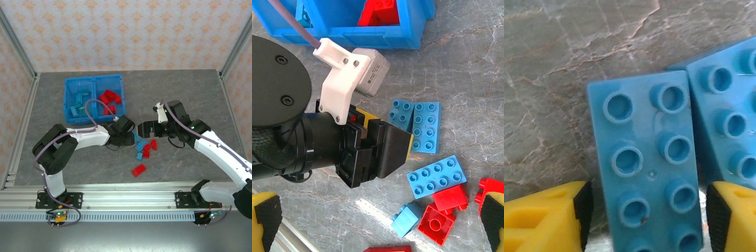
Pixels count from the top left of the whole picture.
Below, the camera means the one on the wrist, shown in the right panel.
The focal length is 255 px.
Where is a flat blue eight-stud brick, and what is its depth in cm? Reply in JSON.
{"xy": [649, 157], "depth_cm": 8.0}
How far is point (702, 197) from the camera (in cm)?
10.8
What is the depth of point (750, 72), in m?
0.084
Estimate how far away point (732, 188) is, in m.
0.082
